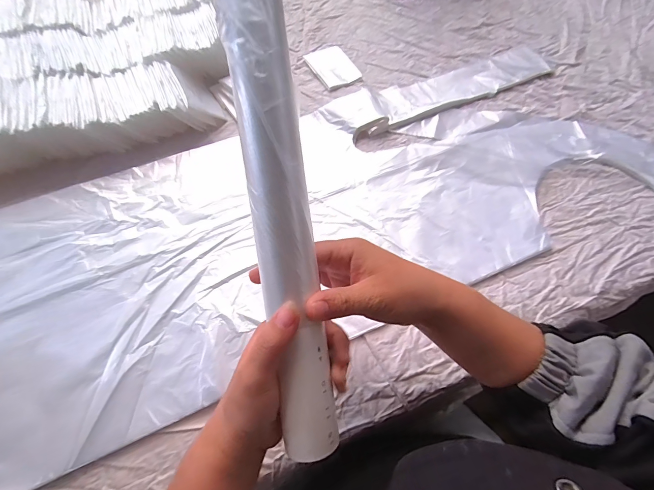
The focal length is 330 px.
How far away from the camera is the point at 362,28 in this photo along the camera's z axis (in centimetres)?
57.5

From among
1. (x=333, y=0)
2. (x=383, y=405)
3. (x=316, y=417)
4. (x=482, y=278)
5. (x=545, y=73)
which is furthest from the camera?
(x=333, y=0)

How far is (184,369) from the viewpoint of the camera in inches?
13.10

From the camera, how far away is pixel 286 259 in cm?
22.0

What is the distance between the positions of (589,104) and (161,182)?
2.072 ft

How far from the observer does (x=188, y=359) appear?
1.106ft

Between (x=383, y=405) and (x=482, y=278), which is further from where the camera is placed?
(x=482, y=278)

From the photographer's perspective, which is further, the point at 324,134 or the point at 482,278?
the point at 324,134

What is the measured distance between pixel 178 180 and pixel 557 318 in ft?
1.580

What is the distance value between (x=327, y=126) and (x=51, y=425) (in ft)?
1.461

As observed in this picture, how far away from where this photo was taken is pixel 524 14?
1.958ft

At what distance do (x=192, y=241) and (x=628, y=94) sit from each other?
0.679 m

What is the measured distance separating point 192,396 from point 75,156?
34.8 centimetres

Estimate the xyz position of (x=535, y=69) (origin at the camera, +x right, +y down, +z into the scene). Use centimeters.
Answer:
(33.0, -27.8, 51.8)

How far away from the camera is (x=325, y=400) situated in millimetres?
227

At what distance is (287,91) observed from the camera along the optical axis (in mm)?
219

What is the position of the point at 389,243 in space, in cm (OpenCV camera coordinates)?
(7.5, -0.2, 39.8)

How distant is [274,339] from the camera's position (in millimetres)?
203

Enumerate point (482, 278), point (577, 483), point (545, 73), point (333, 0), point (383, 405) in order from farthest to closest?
point (333, 0) > point (545, 73) > point (482, 278) > point (383, 405) > point (577, 483)

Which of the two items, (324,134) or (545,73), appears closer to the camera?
(324,134)

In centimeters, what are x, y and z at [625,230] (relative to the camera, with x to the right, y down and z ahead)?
(37.6, -1.8, 41.5)

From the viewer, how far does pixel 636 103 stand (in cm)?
50.1

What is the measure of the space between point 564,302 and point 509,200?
0.450 feet
